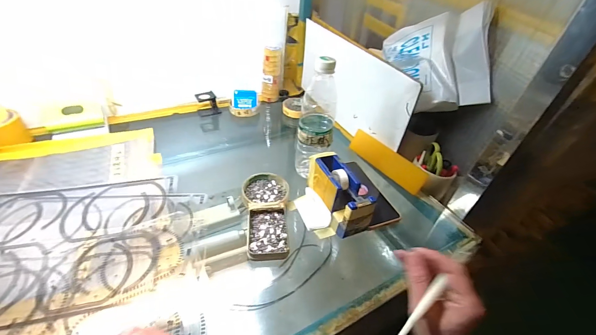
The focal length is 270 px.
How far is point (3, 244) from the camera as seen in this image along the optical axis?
1.230 feet

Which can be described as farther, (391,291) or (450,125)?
(450,125)

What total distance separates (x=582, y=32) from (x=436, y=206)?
325mm

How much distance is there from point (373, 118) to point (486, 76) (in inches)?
8.45

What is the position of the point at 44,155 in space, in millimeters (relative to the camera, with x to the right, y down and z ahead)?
(-488, -22, 521)

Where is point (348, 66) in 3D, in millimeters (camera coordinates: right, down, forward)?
(121, -243, 650)

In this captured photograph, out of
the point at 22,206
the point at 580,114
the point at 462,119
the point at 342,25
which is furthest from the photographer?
the point at 342,25

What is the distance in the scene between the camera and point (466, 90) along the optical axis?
19.56 inches

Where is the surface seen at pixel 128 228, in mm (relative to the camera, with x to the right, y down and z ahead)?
(-253, 91, 406)

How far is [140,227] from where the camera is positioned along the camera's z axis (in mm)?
409

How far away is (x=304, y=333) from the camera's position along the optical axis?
0.34 meters

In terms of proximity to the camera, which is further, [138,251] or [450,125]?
[450,125]

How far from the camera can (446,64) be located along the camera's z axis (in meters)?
0.51

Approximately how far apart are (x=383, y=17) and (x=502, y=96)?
15.37 inches

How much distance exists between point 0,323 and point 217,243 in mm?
299

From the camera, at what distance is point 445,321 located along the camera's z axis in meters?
0.28

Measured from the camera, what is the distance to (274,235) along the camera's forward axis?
0.42 meters

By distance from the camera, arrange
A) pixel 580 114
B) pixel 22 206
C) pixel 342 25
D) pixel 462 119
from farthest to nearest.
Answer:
pixel 342 25 → pixel 462 119 → pixel 22 206 → pixel 580 114

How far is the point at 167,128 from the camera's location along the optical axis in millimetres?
814

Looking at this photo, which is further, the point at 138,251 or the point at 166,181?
the point at 166,181

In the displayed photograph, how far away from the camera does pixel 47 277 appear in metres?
0.34

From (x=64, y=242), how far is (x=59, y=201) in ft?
0.31

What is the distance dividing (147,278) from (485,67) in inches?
24.56
